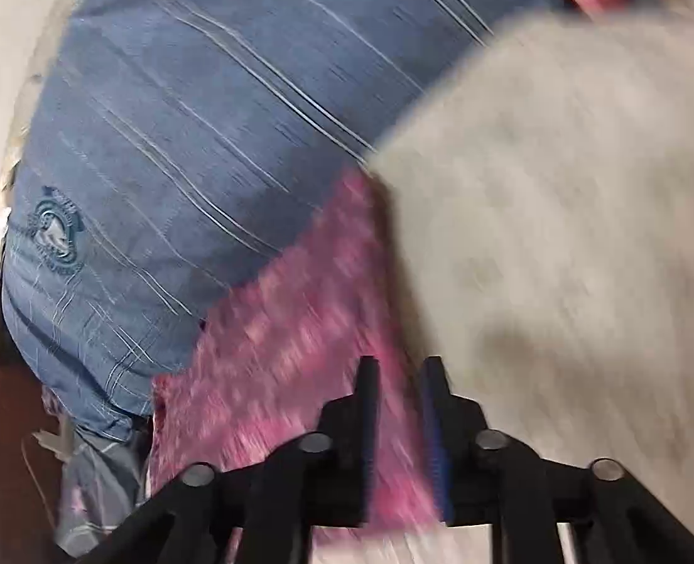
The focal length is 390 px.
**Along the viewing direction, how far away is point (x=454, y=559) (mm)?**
Roughly 145 millimeters.

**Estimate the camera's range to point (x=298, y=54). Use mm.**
307 millimeters from the camera.

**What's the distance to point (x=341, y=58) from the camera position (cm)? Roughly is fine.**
Depth: 31 centimeters.

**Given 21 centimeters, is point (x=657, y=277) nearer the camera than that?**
yes

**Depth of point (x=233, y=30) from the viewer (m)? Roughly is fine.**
Point (x=233, y=30) sits about 0.30 meters away.

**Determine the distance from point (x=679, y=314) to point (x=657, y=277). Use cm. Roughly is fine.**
2 centimeters

